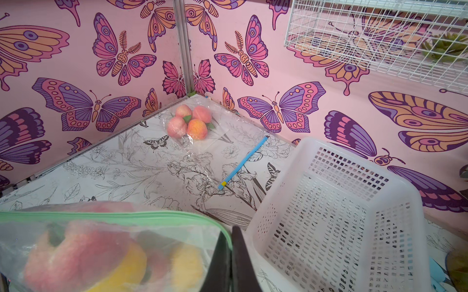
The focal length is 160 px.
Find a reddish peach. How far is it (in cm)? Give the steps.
Pixel: (176, 126)
Endpoints: (168, 125), (186, 129)
Size in the image = sqrt((186 - 168)^2 + (129 - 125)^2) = 18 px
Real size ≈ 6.3 cm
Depth = focal length * real size / size in the image = 160 * 6.3 / 18 = 56.0 cm
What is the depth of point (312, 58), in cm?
45.1
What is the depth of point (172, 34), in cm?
67.6
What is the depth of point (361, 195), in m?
0.445
